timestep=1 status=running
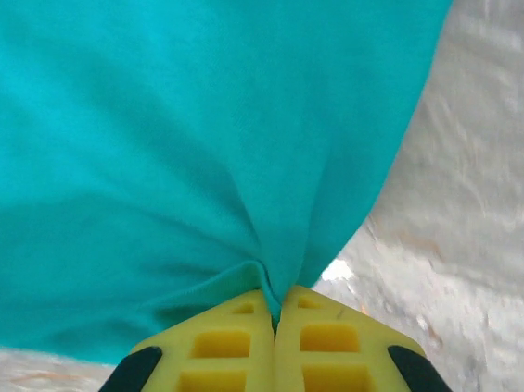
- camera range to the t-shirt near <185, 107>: 140 mm.
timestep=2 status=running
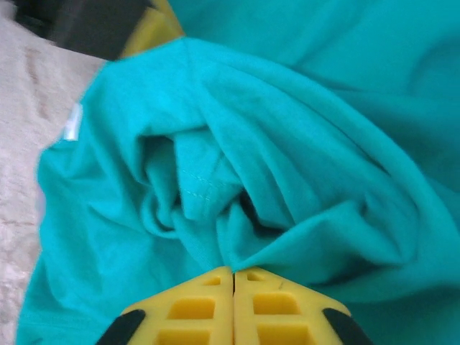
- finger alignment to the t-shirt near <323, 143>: 31 mm to the right, then 40 mm up.
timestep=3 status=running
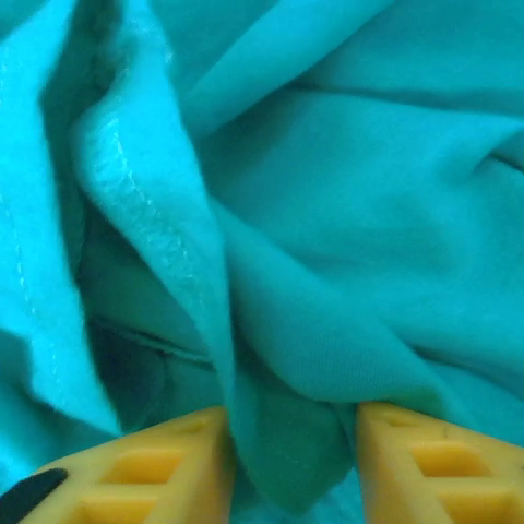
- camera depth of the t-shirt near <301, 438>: 91 mm.
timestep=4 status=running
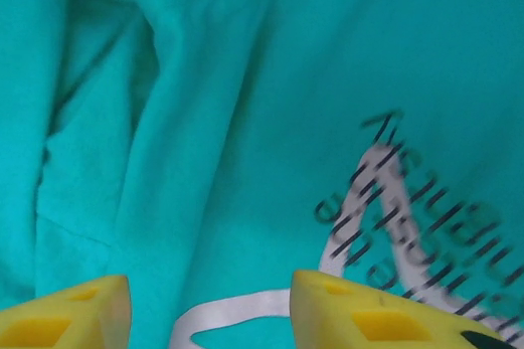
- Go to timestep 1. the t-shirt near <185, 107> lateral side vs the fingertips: Left.
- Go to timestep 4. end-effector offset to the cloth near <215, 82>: 3 mm to the right, then 24 mm up, then 90 mm forward.
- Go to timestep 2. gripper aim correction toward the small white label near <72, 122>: 135 mm to the left, then 10 mm up.
